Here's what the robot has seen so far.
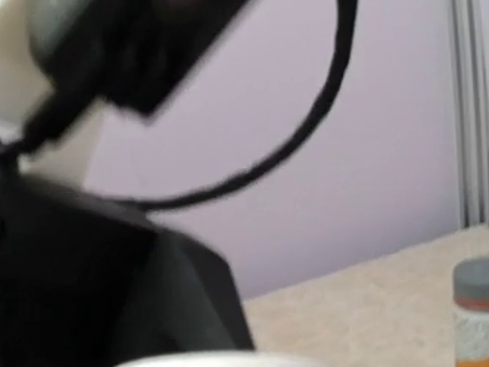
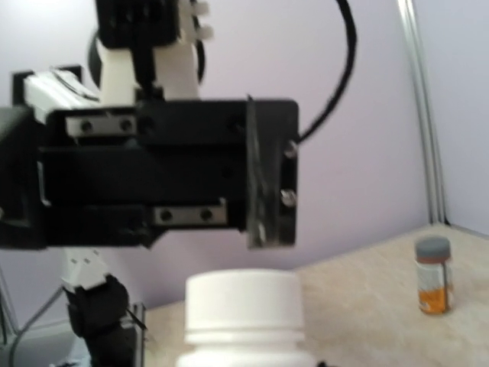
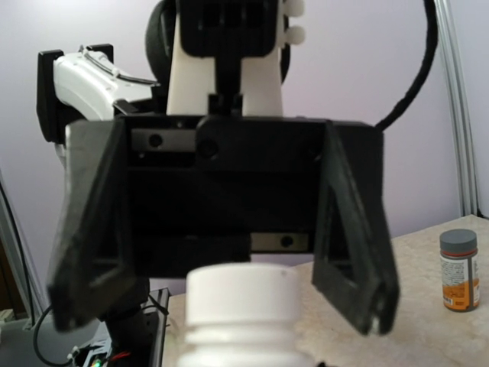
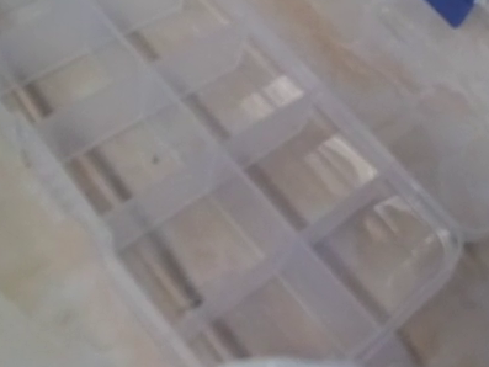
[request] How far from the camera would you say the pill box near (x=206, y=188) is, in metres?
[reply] It's 0.147 m away.
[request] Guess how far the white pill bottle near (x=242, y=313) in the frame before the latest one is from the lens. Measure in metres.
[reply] Roughly 0.080 m from the viewpoint.
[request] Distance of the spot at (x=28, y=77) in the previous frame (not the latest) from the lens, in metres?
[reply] 0.711 m from the camera.
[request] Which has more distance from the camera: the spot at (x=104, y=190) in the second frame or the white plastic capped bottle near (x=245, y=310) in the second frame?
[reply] The spot at (x=104, y=190) in the second frame is the farther one.
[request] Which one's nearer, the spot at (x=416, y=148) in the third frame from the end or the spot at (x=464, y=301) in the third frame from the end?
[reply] Closer: the spot at (x=464, y=301) in the third frame from the end
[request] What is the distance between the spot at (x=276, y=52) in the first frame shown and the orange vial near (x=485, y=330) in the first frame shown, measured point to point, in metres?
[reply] It's about 0.418 m.
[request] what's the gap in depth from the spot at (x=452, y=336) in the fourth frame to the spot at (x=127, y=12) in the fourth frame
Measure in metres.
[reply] Estimated 0.029 m.
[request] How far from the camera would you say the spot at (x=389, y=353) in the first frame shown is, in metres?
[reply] 0.677 m, roughly.
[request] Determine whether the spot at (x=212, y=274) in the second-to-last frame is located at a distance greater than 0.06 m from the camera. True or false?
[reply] True
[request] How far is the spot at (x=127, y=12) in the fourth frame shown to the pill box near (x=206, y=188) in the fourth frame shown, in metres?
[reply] It's about 0.058 m.
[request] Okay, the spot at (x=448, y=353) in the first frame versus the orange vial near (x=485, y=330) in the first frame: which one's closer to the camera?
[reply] The orange vial near (x=485, y=330) in the first frame is closer to the camera.
